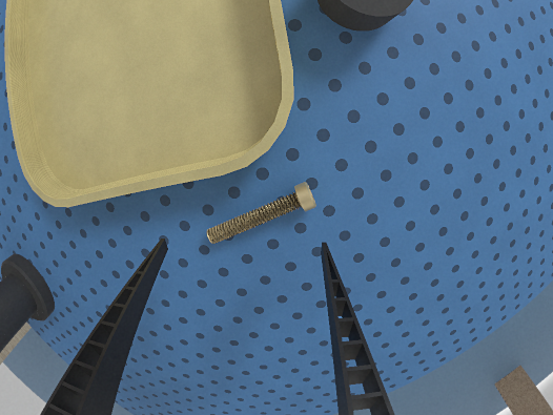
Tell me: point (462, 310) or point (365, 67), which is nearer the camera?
Point (365, 67)
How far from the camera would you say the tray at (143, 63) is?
Approximately 154 mm
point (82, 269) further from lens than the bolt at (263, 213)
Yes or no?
Yes
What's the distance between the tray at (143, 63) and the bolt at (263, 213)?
Approximately 135 mm
